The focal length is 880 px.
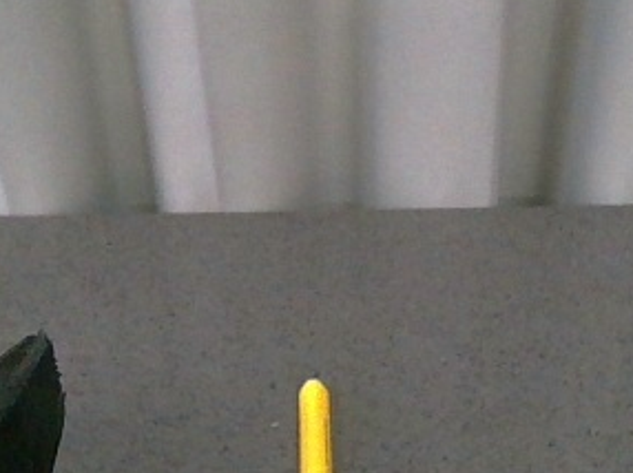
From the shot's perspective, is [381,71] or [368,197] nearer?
[381,71]

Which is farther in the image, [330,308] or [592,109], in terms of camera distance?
[592,109]

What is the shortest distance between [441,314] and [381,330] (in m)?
0.040

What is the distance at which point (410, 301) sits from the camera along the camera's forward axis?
0.558m

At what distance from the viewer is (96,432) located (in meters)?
0.470

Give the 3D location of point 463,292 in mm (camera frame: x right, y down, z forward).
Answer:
(94, 35, 564)

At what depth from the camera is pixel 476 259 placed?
594 mm

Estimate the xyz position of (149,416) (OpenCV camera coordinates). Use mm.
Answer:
(-89, 96, 480)

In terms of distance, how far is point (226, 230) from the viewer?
24.80 inches

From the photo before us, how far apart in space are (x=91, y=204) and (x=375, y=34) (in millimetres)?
262

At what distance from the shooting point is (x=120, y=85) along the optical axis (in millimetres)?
646

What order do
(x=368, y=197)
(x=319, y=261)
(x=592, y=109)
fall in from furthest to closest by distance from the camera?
(x=368, y=197) > (x=592, y=109) > (x=319, y=261)

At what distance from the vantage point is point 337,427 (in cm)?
46.9

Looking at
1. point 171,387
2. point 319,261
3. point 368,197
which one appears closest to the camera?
point 171,387

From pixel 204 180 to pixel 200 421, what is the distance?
229 millimetres

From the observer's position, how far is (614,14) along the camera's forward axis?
1.921ft

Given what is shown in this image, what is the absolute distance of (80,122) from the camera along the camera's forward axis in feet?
2.144

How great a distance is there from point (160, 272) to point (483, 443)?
0.244 meters

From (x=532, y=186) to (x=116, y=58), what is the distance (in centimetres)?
33.8

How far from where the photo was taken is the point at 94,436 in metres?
0.469

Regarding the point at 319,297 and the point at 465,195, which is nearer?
the point at 319,297

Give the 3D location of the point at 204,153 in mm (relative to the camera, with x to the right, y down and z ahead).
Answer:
(-81, -61, 641)

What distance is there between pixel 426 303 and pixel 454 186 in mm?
132
